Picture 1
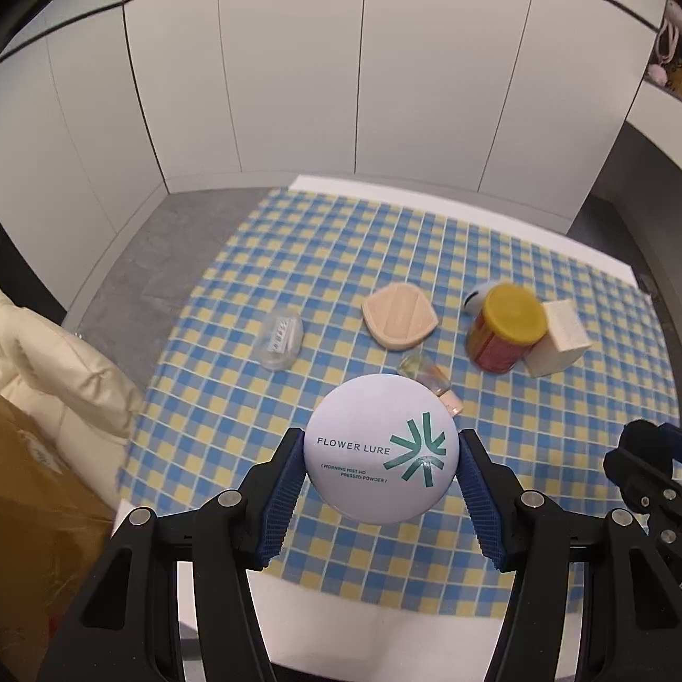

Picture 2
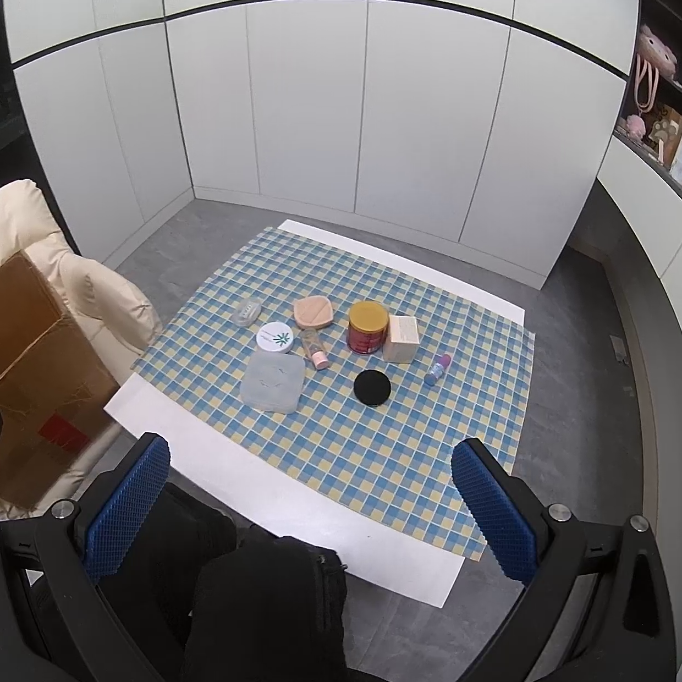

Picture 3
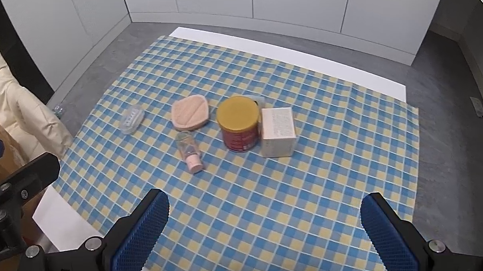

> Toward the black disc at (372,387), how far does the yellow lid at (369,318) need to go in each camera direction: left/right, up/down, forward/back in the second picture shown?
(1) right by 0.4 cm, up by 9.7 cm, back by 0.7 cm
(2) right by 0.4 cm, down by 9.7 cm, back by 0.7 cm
(2) right by 0.4 cm, down by 9.7 cm, back by 0.7 cm
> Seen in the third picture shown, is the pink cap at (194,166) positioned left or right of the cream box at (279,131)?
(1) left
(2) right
(1) left
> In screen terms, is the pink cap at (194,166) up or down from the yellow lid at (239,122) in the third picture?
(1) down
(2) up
(1) down
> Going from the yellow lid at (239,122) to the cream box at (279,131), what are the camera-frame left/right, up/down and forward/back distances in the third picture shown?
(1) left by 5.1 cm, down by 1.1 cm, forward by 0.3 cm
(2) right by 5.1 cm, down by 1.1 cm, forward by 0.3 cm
(2) right by 5.1 cm, down by 1.1 cm, forward by 0.3 cm
